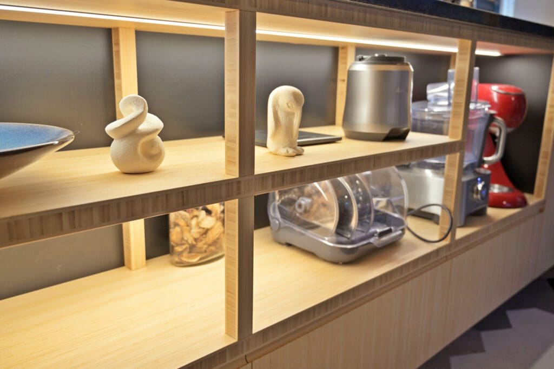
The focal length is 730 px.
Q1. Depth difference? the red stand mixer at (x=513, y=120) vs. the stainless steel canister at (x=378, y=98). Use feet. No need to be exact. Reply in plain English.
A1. My estimate is 2 feet.

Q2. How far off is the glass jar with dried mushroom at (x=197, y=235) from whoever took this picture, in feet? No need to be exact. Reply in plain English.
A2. Roughly 6 feet.

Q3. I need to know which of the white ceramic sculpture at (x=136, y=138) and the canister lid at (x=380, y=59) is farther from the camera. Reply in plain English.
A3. Probably the canister lid.

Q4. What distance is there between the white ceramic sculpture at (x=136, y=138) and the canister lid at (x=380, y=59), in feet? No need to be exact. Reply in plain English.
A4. 2 feet or so.

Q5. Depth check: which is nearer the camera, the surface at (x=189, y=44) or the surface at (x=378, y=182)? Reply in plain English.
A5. The surface at (x=189, y=44) is closer to the camera.

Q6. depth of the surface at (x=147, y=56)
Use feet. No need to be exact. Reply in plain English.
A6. 5 feet from the camera.

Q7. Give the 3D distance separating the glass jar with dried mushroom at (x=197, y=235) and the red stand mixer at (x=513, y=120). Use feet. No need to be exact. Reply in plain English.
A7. ~4 feet

